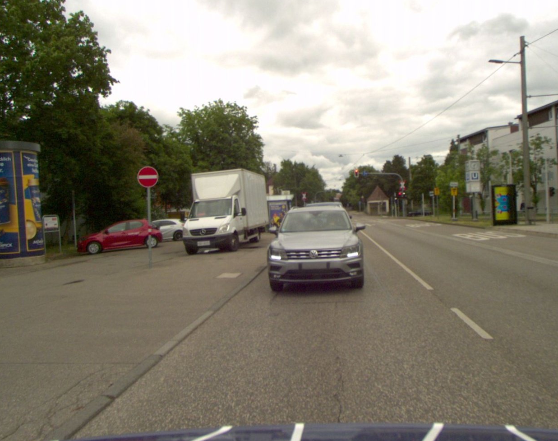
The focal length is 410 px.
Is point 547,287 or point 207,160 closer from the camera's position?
point 547,287

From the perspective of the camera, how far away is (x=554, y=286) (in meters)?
7.92

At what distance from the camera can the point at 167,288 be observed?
31.0ft

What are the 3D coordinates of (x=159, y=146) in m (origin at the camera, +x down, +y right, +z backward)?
(-5.72, -9.17, -32.20)

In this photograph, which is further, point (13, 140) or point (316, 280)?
point (13, 140)

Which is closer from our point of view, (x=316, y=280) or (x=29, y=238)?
(x=316, y=280)

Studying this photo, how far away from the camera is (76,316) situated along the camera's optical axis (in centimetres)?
732

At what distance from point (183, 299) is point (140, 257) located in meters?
10.3

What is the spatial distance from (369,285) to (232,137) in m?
48.5

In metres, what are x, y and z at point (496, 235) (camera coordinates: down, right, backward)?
(0.72, 10.55, -19.33)

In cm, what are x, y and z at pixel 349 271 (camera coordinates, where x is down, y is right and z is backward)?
(93, 131, -741)

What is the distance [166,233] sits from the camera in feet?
83.8

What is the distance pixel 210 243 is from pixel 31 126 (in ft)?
37.4

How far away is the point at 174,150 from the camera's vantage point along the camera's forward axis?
35916 millimetres

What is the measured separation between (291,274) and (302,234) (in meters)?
2.06

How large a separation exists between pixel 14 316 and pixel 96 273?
17.2 ft

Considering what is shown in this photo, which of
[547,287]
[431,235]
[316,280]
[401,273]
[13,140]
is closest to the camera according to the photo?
[316,280]

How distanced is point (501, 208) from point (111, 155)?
2231 cm

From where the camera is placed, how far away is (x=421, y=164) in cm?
6836

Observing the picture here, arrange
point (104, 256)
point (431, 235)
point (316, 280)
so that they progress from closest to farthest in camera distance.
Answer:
point (316, 280)
point (104, 256)
point (431, 235)

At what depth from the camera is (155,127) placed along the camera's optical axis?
109ft

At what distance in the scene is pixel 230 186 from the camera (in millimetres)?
17286

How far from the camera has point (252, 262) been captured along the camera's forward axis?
13192mm
